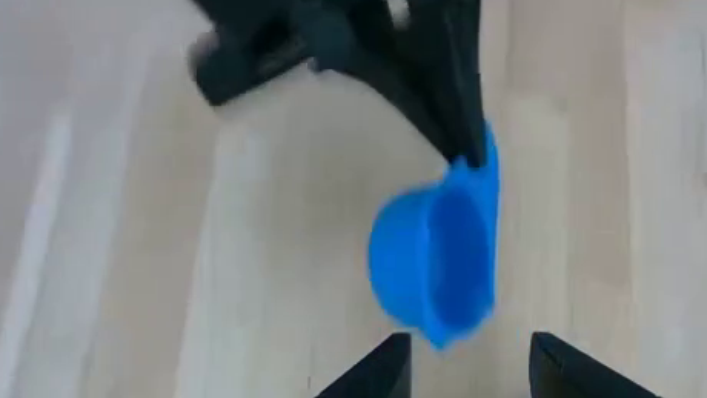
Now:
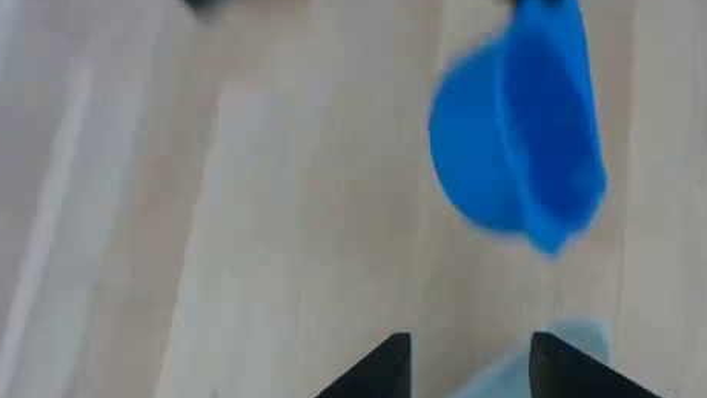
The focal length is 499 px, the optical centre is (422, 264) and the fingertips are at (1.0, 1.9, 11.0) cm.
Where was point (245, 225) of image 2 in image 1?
[249, 274]
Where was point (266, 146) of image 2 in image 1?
[269, 192]
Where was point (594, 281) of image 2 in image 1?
[605, 320]
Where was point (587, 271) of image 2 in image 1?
[599, 313]
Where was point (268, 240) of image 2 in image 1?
[274, 289]
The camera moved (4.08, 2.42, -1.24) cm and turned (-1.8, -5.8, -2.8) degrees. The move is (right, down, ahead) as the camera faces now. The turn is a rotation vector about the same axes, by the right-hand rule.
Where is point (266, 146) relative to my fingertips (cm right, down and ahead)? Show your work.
Match in image 1: (269, 192)
Lens distortion: small
Without the rotation = (269, 192) rotated by (1.8, 5.8, 2.8) degrees = (326, 172)
Shift in x = 326 - 266 = 60 px
Pixels from centre = 326 - 422 = -96 px
Depth = (focal length * move right - pixels from centre * move ahead) / shift = (499 * 4.08 - (-96) * (-1.24)) / 60 = (2035.92 - 119.04) / 60 = 1916.88 / 60 = 31.9 cm
Right of the camera = (x - centre x) * depth / focal length = (266 - 422) * 31.9 / 499 = -10.0 cm
Down from the camera = (y - centre y) * depth / focal length = (146 - 264) * 31.9 / 499 = -7.5 cm
From the fingertips = (right, down, depth) - fingertips = (-10.0, -7.5, 31.9) - (1.0, 1.9, 11.0) = (-11.0, -9.4, 20.9) cm
If I closed now, would that point be between the fingertips? no
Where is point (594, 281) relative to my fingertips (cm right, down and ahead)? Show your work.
Match in image 1: (605, 320)
Lens distortion: small
Without the rotation = (605, 320) rotated by (1.8, 5.8, 2.8) degrees = (661, 317)
Shift in x = 661 - 594 = 67 px
Pixels from centre = 661 - 422 = 239 px
Depth = (focal length * move right - pixels from centre * move ahead) / shift = (499 * 4.08 - 239 * (-1.24)) / 67 = (2035.92 - (-296.36)) / 67 = 2332.28 / 67 = 34.8 cm
Right of the camera = (x - centre x) * depth / focal length = (594 - 422) * 34.8 / 499 = 12.0 cm
Down from the camera = (y - centre y) * depth / focal length = (281 - 264) * 34.8 / 499 = 1.2 cm
From the fingertips = (right, down, depth) - fingertips = (12.0, 1.2, 34.8) - (1.0, 1.9, 11.0) = (11.0, -0.7, 23.8) cm
If I closed now, would that point be between the fingertips? no
